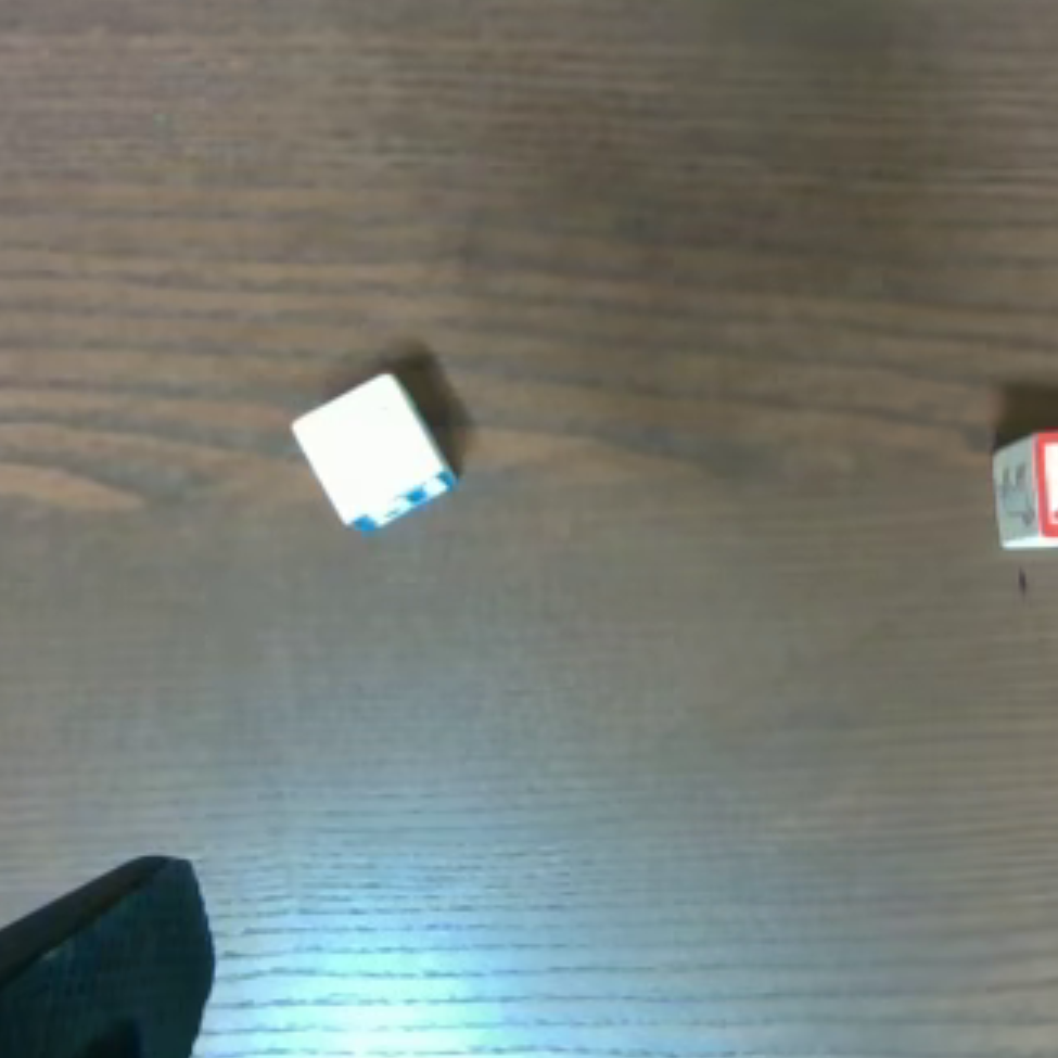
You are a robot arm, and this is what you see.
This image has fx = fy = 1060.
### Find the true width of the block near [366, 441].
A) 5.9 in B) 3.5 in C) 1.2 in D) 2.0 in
C

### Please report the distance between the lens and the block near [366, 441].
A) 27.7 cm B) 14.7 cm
A

